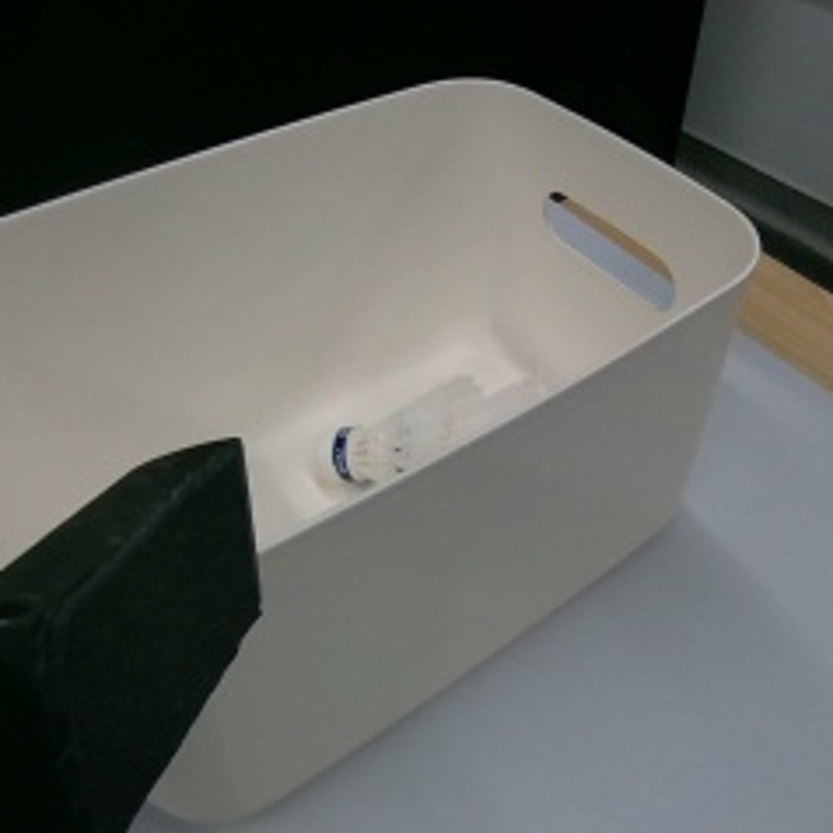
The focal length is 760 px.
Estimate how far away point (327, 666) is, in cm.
22.0
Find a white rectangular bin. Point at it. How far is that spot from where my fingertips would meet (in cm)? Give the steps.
Where the fingertips would meet: pixel (594, 463), depth ≈ 11.2 cm
White rectangular bin: pixel (250, 292), depth ≈ 33.0 cm
Forward = object depth − fingertip depth = 33.0 − 11.2 = 21.8 cm
Right of the fingertips ≈ -13.2 cm
Down from the fingertips ≈ -6.2 cm
Straight-line distance = √(forward² + right² + down²) = √(21.8² + (-13.2)² + (-6.2)²) = 26.2 cm
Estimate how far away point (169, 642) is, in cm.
7.3
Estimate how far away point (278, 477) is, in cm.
35.7
